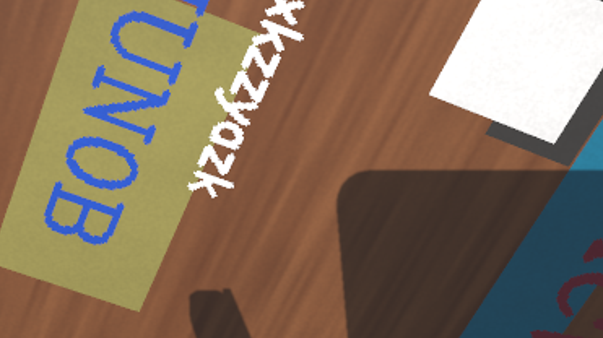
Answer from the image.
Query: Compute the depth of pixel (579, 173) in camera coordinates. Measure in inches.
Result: ~7 inches.
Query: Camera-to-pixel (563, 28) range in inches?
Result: ~7 inches.
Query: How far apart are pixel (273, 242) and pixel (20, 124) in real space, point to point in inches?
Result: ~2 inches.
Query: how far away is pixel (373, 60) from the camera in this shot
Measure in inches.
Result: ~7 inches.
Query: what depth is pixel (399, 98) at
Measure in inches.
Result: ~7 inches.
